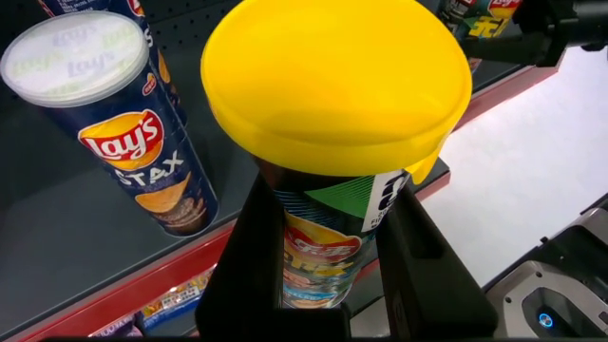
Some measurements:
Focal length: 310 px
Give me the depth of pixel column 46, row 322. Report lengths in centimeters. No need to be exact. Estimated at 28 cm.
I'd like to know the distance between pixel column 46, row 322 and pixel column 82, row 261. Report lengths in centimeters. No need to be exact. Around 6 cm, point to point.
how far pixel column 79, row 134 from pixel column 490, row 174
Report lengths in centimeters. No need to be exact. They're about 168 cm apart.
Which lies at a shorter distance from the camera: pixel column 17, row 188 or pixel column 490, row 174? Pixel column 17, row 188 is in front.
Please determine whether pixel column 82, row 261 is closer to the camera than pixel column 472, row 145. Yep.
